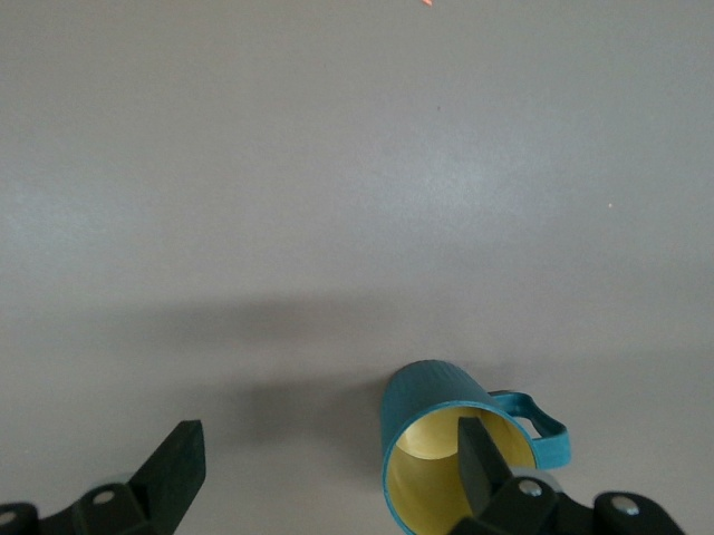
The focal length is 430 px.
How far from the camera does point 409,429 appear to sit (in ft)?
1.009

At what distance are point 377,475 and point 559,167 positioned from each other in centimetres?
25.5

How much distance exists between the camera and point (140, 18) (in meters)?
0.300

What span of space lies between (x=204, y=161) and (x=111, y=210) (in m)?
0.076

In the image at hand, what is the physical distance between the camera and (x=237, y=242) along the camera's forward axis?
0.306 m

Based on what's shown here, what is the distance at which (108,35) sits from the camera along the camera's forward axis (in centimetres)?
30.1

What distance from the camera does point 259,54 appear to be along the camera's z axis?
300mm

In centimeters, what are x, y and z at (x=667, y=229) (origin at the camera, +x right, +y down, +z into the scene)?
(21.7, -2.8, 30.1)

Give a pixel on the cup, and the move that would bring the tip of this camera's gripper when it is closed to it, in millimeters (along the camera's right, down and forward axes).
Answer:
(430, 383), offset (53, 9, 93)

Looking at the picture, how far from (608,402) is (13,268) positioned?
1.441 ft

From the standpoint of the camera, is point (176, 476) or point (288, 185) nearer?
point (176, 476)

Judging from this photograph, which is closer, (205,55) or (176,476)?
(176,476)

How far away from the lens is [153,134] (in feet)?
0.995

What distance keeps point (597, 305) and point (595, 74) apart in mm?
162

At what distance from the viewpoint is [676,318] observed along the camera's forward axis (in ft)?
0.997

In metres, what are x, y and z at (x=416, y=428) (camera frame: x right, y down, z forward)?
(0.041, 0.114, 0.307)

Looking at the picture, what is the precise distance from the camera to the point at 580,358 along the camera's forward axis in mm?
306
